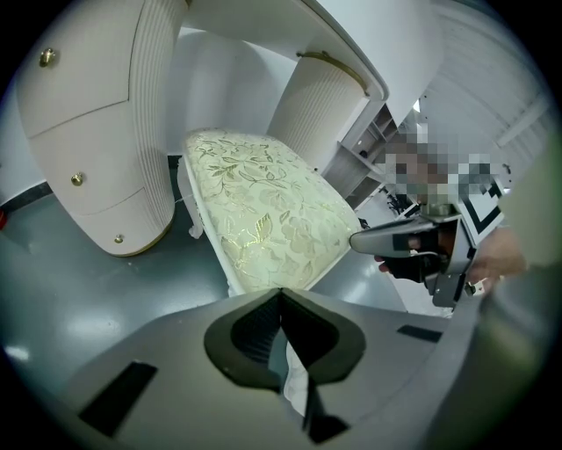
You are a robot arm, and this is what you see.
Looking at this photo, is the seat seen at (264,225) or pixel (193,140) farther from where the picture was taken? pixel (193,140)
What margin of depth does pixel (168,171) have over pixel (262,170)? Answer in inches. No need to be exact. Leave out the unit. 8
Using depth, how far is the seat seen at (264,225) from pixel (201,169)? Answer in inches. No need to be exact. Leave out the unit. 5
